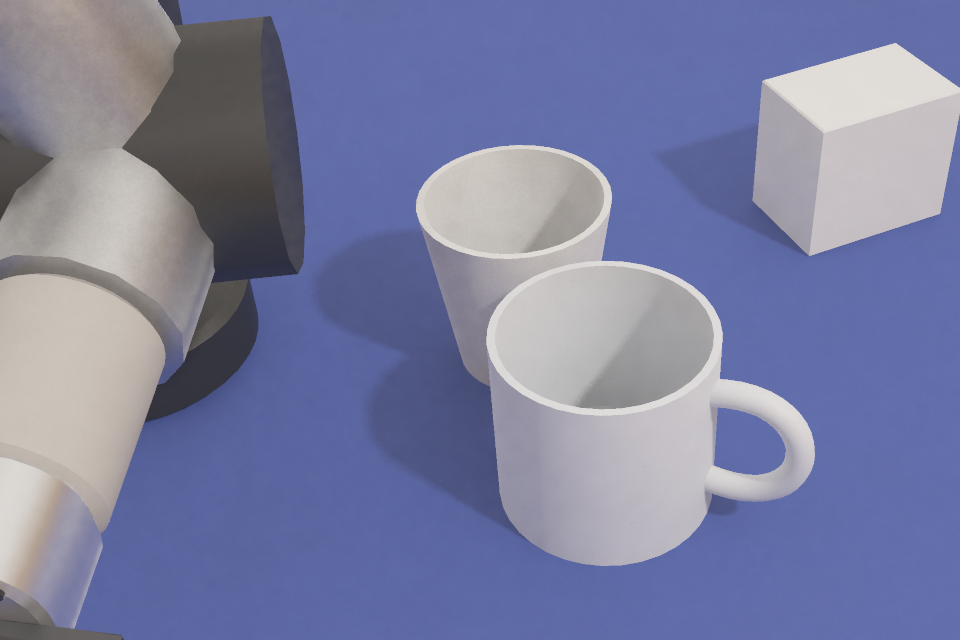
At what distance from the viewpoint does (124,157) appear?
0.381 meters

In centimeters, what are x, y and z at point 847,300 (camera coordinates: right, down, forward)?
(16.5, -0.9, 58.3)

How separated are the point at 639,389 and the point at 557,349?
40mm

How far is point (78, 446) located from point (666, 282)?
0.232 metres

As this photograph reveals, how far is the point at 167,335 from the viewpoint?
14.86 inches

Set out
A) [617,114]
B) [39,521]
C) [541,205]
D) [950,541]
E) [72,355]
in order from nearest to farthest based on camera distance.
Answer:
[39,521], [72,355], [950,541], [541,205], [617,114]

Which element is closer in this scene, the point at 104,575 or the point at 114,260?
the point at 114,260

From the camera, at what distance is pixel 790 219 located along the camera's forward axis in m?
0.614

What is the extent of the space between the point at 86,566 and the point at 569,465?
0.173m

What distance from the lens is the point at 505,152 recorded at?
21.65 inches

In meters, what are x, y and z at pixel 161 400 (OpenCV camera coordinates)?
(-0.134, 0.034, 0.546)

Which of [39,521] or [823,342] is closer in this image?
[39,521]

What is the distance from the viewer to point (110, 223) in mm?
367

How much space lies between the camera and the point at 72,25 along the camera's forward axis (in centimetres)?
35.8

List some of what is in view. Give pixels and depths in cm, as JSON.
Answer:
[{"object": "box", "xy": [854, 147], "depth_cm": 57.7}, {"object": "mug", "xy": [629, 454], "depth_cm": 44.1}]

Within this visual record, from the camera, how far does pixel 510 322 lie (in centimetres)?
48.3

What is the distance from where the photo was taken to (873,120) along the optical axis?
0.571 m

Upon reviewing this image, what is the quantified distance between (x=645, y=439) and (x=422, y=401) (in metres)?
0.140
